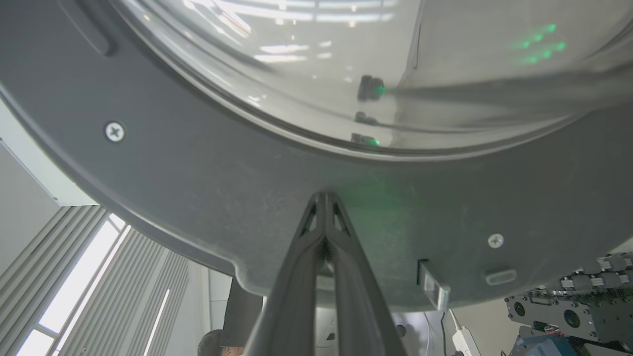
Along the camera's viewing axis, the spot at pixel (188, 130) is 11cm out.
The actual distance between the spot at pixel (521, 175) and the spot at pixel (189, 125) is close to 16cm.
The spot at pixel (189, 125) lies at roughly 11cm from the camera.
